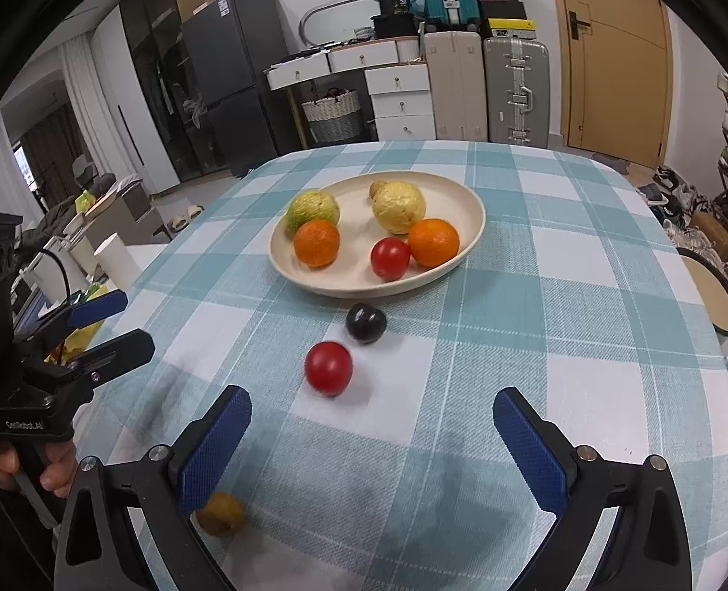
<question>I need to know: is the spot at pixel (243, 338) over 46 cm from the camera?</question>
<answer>No</answer>
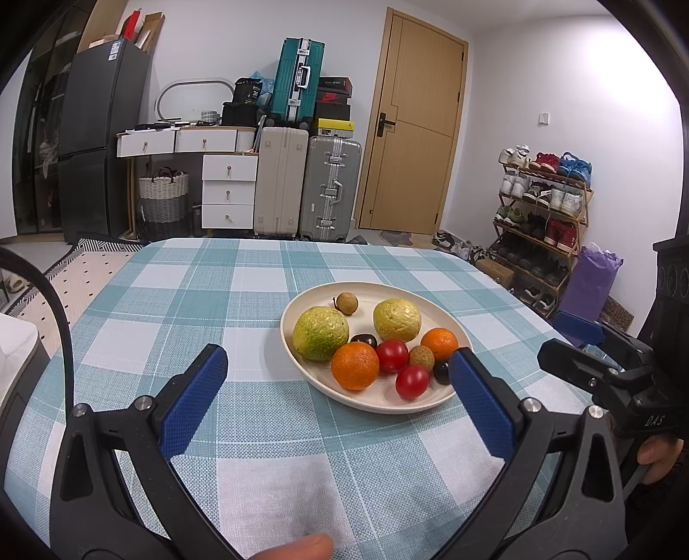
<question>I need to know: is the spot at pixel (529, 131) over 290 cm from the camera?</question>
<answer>No</answer>
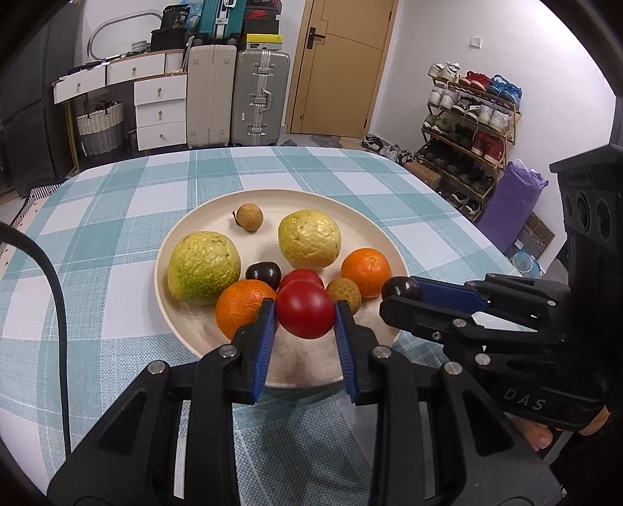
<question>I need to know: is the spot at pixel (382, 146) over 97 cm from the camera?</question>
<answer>Yes</answer>
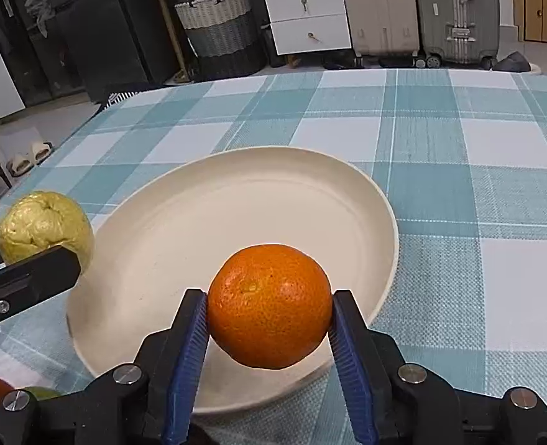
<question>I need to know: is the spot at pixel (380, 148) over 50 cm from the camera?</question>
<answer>No</answer>
